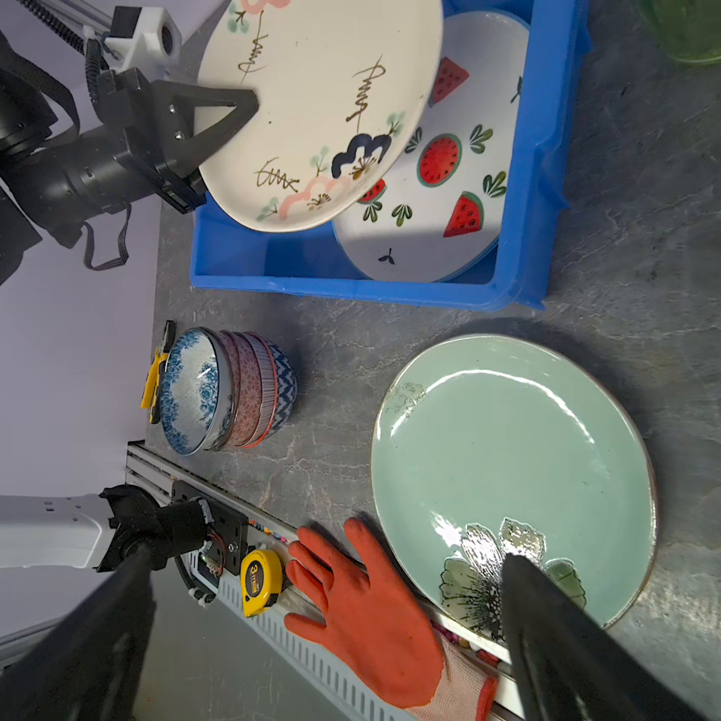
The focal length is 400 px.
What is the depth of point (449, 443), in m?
0.323
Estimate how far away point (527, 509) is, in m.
0.280
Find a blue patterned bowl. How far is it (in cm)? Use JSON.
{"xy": [189, 389], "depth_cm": 44.7}
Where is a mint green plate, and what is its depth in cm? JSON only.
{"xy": [509, 459], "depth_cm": 29.1}
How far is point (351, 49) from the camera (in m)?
0.277
